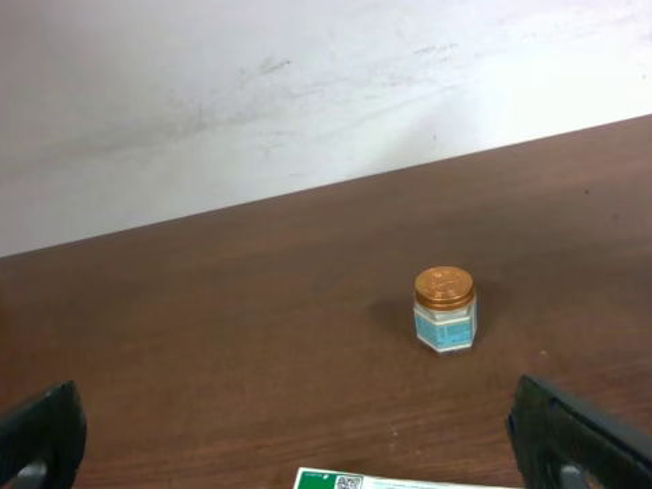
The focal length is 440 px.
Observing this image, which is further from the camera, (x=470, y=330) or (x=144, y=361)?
(x=144, y=361)

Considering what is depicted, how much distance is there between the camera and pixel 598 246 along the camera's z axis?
395mm

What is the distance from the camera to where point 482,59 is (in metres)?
0.560

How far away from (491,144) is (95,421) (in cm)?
56.7

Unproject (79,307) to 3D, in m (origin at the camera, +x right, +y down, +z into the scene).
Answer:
(-0.278, 0.071, 0.479)

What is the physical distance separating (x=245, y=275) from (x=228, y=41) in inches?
11.33

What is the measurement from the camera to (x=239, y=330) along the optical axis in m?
0.393

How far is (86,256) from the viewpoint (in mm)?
592

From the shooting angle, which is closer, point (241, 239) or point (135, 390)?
point (135, 390)

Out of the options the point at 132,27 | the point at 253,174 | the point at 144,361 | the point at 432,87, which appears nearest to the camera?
the point at 144,361

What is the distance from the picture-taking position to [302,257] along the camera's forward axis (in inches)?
18.76

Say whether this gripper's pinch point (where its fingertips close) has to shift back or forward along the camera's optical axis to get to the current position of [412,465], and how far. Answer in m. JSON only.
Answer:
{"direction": "forward", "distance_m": 0.162}

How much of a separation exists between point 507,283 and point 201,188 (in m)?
0.425

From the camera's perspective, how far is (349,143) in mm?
603

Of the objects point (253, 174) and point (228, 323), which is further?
point (253, 174)

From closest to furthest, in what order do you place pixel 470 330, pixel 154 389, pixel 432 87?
pixel 470 330, pixel 154 389, pixel 432 87

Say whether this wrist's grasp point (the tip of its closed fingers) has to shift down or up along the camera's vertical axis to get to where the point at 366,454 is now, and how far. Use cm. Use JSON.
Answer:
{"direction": "down", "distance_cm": 9.4}

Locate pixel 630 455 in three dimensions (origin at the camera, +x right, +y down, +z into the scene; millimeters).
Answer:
(45, 31, 66)

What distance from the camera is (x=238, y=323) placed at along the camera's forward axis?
401 mm

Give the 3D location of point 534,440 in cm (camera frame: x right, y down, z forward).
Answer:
(4.1, 3.8, 8.8)

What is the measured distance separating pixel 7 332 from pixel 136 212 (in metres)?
0.234

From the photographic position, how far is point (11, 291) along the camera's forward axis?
0.545 metres

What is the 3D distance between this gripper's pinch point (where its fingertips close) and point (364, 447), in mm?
202

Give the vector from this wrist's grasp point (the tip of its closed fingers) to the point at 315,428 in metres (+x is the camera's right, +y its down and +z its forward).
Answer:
(-0.001, 0.088, 0.195)

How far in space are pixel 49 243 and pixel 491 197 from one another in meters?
0.628

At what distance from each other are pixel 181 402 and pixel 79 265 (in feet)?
1.107

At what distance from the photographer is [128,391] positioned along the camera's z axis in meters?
0.351
